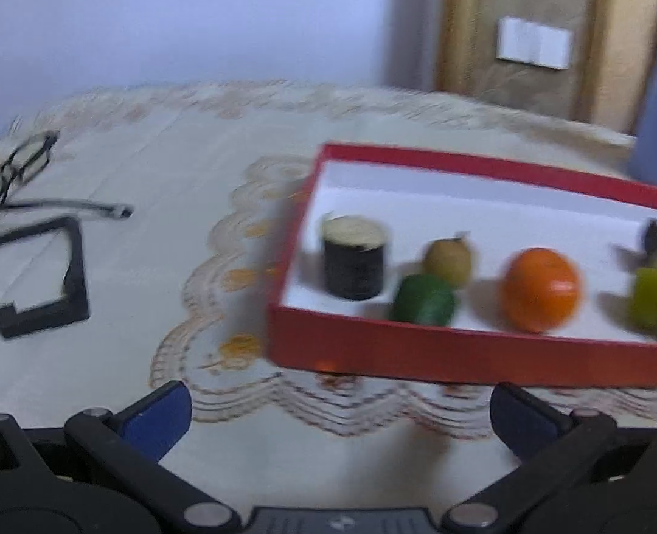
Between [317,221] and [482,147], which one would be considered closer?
[317,221]

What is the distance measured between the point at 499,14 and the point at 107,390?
0.91m

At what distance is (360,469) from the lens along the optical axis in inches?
5.75

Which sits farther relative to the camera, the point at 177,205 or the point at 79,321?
the point at 177,205

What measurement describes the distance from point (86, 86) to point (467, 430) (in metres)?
0.98

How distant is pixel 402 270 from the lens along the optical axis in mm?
243

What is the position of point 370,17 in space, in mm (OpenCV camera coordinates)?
(82, -509, 825)

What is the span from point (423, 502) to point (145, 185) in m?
0.30

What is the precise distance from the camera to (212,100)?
53.7 centimetres

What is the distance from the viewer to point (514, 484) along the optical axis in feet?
0.21

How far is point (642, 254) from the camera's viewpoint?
266 mm

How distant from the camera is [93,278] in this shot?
9.13 inches

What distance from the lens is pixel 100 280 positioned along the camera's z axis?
23.1 cm

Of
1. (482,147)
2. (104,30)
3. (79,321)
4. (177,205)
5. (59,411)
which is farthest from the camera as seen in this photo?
(104,30)

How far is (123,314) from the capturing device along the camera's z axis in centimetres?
20.9

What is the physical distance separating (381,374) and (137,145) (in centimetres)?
35.4

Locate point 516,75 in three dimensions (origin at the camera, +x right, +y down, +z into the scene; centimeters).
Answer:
(38.9, -40.2, 82.7)

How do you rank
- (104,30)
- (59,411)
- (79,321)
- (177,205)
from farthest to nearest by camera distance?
(104,30)
(177,205)
(79,321)
(59,411)

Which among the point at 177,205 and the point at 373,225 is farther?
the point at 177,205

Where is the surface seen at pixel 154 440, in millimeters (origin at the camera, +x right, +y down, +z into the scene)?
(-46, 45, 106)

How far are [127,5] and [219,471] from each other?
933mm

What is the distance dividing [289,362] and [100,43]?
90.8 centimetres

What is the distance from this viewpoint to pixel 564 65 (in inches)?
31.95
